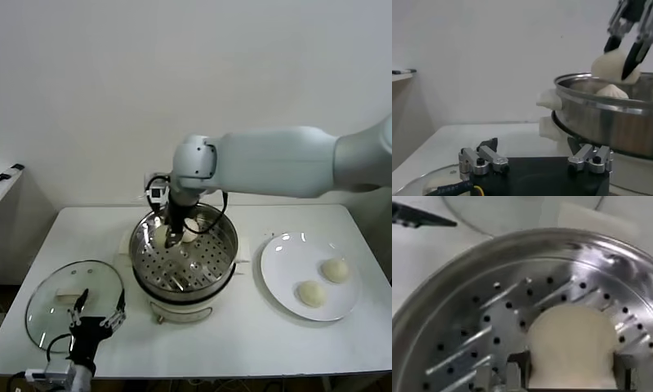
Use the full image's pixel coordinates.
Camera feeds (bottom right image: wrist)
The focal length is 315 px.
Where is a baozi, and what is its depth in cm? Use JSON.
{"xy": [570, 347], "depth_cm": 21.8}
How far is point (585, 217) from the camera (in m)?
0.282
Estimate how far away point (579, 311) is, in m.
0.233
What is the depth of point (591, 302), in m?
0.293
